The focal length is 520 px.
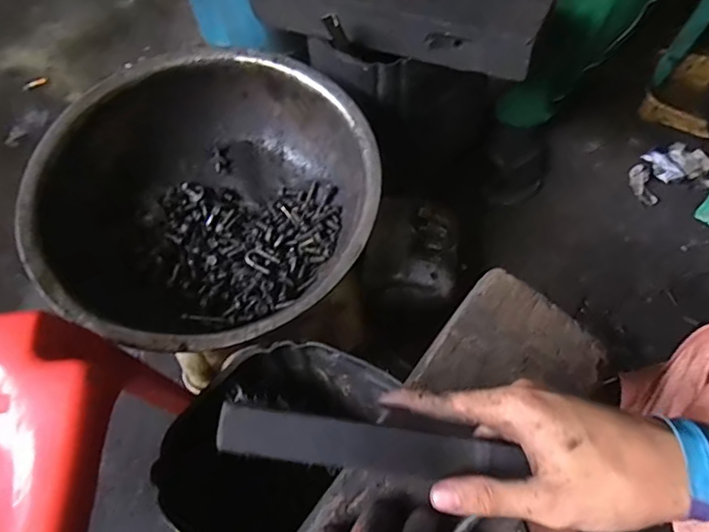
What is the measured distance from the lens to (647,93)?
1.027 meters

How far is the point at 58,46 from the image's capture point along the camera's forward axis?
4.221 ft

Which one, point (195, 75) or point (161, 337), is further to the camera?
point (195, 75)

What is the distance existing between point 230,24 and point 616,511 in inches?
42.29

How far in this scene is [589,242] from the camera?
94.7 cm

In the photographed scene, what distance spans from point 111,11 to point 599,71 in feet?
3.861

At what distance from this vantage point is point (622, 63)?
1045 millimetres

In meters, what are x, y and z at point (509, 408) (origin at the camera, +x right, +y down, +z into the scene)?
(0.088, 0.080, 0.291)

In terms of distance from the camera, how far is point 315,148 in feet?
2.579

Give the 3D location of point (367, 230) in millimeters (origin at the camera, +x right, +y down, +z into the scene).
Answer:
(16, -43, 628)

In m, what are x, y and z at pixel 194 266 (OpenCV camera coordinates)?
(-0.224, 0.001, 0.726)

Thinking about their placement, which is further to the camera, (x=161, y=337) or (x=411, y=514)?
(x=161, y=337)

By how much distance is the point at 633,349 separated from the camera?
2.775ft

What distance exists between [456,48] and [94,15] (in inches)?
42.49

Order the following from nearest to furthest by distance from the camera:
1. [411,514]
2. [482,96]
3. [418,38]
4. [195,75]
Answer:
[411,514], [418,38], [195,75], [482,96]

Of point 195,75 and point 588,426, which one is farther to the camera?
point 195,75

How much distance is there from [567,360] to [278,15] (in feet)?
2.062

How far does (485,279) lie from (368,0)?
44.9 centimetres

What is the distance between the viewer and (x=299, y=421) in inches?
12.07

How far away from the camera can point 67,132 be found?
0.694m

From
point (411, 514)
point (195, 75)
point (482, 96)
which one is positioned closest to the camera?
point (411, 514)

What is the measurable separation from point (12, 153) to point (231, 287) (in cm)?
77.6

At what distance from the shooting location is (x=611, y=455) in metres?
0.265
